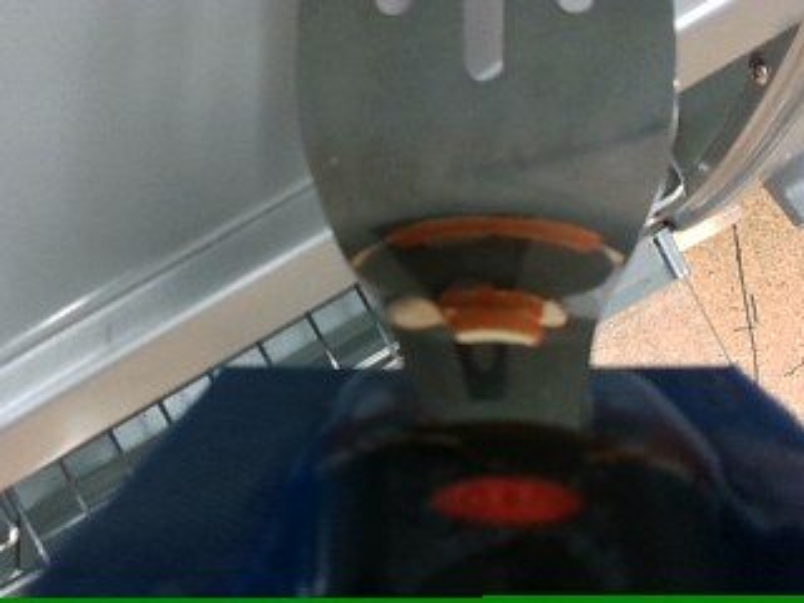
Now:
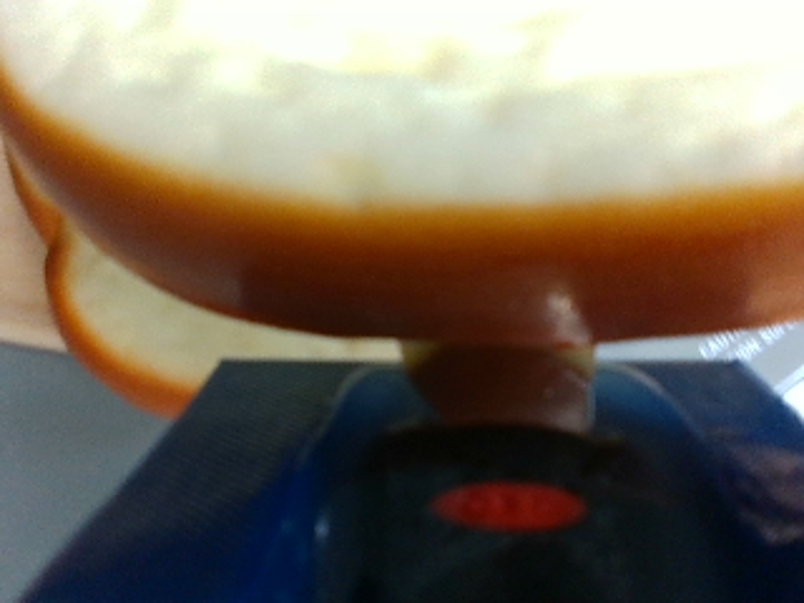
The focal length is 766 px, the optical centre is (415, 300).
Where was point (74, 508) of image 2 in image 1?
out of view
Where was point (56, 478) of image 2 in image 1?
out of view
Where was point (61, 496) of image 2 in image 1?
out of view
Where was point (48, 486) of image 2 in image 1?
out of view
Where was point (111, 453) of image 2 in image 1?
out of view
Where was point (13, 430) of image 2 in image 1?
out of view
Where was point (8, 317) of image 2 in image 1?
out of view
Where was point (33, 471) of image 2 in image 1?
out of view
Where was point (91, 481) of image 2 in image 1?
out of view
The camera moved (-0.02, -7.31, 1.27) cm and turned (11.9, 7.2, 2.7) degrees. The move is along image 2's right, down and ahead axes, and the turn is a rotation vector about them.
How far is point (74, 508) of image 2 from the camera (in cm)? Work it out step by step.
In image 1: out of view, so can't triangulate
Depth ≈ 12.6 cm
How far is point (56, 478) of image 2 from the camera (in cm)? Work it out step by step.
In image 1: out of view, so can't triangulate
Depth ≈ 12.7 cm
